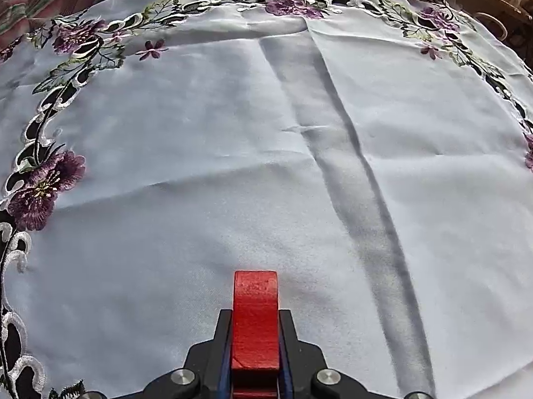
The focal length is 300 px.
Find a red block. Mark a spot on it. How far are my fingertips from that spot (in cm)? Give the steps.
Where the fingertips would meet: pixel (256, 321), depth ~ 12.9 cm
Red block: pixel (254, 348), depth ~ 9.4 cm
Ahead = object depth - fingertip depth = 9.4 - 12.9 = -3.5 cm
Right of the fingertips ~ -0.1 cm
Down from the fingertips ~ 0.0 cm
Straight-line distance = sqrt(ahead**2 + right**2 + down**2) = sqrt((-3.5)**2 + (-0.1)**2 + 0.0**2) = 3.5 cm
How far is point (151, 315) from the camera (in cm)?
12.8
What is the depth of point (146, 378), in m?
0.115
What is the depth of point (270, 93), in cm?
18.6
